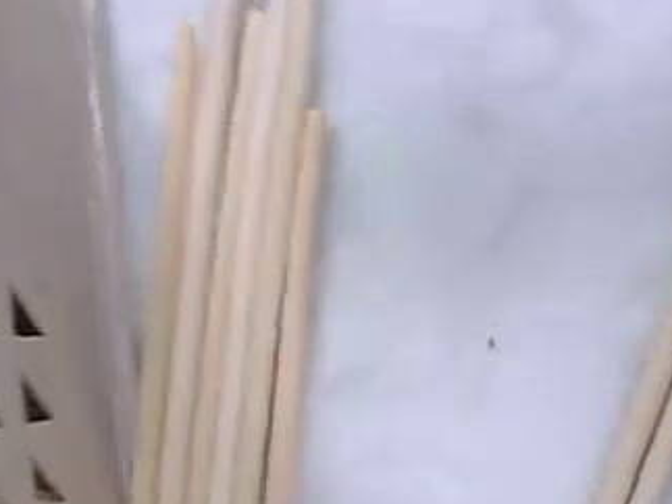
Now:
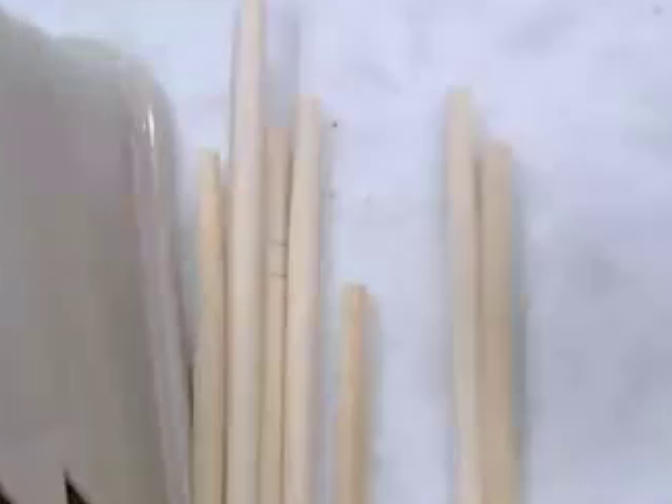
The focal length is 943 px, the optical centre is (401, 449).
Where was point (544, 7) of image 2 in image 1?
out of view
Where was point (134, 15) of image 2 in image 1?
out of view
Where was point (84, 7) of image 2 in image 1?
out of view
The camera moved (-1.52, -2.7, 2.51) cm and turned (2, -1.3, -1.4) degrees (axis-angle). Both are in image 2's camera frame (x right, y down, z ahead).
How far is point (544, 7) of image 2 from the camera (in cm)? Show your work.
Same point in image 1: out of view, so can't triangulate
Depth by eye ≈ 15.4 cm
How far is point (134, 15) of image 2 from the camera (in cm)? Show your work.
Same point in image 1: out of view, so can't triangulate
Depth by eye ≈ 17.2 cm
